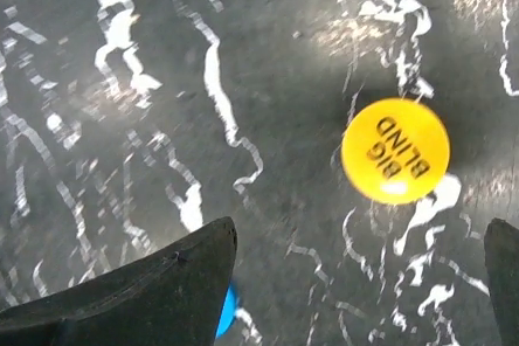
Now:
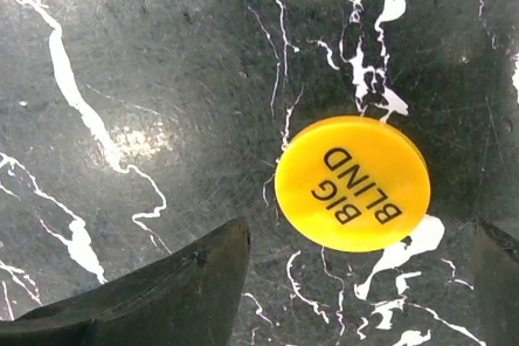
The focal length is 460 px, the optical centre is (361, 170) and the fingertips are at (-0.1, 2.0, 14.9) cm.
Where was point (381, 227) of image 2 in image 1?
[415, 181]
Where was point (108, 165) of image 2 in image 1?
[226, 140]
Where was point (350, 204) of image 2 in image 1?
[394, 161]
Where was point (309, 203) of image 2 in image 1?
[365, 162]
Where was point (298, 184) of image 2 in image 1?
[358, 147]
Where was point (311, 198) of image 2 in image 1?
[367, 157]
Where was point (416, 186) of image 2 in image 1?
[439, 149]
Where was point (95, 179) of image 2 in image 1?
[214, 151]
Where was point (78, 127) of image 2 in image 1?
[212, 112]
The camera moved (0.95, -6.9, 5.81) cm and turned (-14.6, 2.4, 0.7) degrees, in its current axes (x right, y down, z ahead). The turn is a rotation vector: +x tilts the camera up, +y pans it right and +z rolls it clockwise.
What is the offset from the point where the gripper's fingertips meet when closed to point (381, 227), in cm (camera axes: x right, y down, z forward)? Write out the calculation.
In image 1: (415, 181)
Lens distortion: small
Corrected for the turn = (415, 181) rotated by (14.6, -2.4, -0.7) degrees = (396, 61)
Parallax in y = 61 − 227 = -166 px
Pixels from centre = 61 − 170 = -109 px
Depth = (focal length × move down − pixels from centre × move ahead) / parallax = (460 × (-6.9) − (-109) × 5.81) / (-166) = (-3174 − (-633.29)) / (-166) = -2540.71 / (-166) = 15.3 cm
Right of the camera = (x − centre x) × depth / focal length = (381 − 361) × 15.3 / 460 = 0.7 cm
Down from the camera = (y − centre y) × depth / focal length = (227 − 170) × 15.3 / 460 = 1.9 cm
From the fingertips = (right, down, depth) − fingertips = (0.7, 1.9, 15.3) − (-0.1, 2.0, 14.9) = (0.8, -0.1, 0.4) cm
Is that point where the fingertips would close? yes
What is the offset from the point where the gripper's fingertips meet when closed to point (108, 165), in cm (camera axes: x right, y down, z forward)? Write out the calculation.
In image 1: (226, 140)
Lens distortion: small
Corrected for the turn = (226, 140) rotated by (14.6, -2.4, -0.7) degrees = (196, 18)
Parallax in y = 18 − 165 = -147 px
Pixels from centre = 18 − 170 = -152 px
Depth = (focal length × move down − pixels from centre × move ahead) / parallax = (460 × (-6.9) − (-152) × 5.81) / (-147) = (-3174 − (-883.12)) / (-147) = -2290.88 / (-147) = 15.6 cm
Right of the camera = (x − centre x) × depth / focal length = (108 − 361) × 15.6 / 460 = -8.6 cm
Down from the camera = (y − centre y) × depth / focal length = (165 − 170) × 15.6 / 460 = -0.2 cm
From the fingertips = (right, down, depth) − fingertips = (-8.6, -0.2, 15.6) − (-0.1, 2.0, 14.9) = (-8.5, -2.2, 0.7) cm
Is that point where the fingertips would close? no
